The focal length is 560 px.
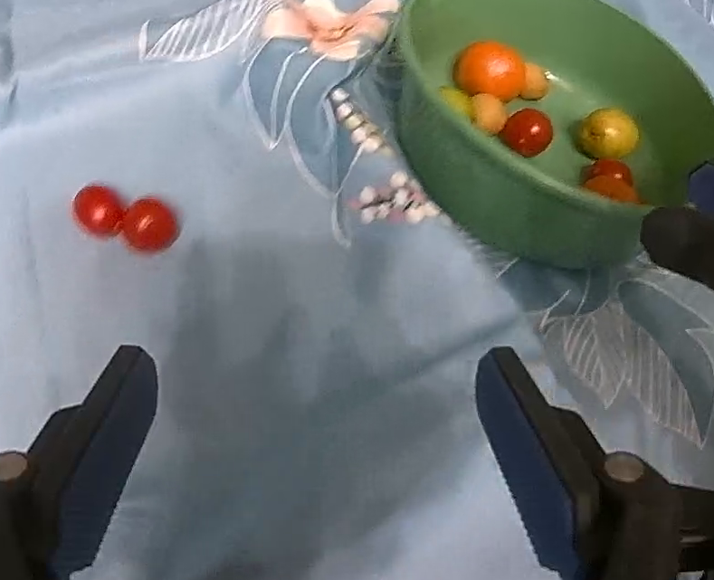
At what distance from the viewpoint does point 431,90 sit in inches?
9.22

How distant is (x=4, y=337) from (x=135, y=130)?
142 mm

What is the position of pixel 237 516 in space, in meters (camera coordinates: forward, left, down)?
(0.200, 0.045, 0.089)

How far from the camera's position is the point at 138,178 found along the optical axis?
11.11 inches

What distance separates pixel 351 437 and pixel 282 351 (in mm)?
55

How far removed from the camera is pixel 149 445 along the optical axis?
0.717 feet

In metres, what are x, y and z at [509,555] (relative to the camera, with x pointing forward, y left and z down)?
(0.213, -0.065, 0.115)

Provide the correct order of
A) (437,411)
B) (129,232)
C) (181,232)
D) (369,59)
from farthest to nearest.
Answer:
(369,59) > (181,232) > (129,232) > (437,411)

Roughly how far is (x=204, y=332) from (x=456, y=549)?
5.79 inches

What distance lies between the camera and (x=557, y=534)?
7.7 cm

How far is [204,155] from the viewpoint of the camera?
29.7cm

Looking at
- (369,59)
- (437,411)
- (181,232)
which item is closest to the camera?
(437,411)

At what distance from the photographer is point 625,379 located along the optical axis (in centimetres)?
26.4

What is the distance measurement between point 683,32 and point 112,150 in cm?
58.3

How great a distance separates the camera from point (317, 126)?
0.967ft

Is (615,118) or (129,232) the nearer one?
(129,232)

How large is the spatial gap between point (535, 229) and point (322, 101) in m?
0.135

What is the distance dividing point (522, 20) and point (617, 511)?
0.350 meters

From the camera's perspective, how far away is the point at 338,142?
0.288 m

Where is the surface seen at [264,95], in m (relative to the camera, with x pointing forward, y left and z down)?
(0.304, 0.053, -0.112)

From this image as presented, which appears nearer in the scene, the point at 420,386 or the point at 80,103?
the point at 420,386

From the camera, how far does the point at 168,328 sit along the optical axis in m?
0.246

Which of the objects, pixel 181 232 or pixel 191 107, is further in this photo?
pixel 191 107
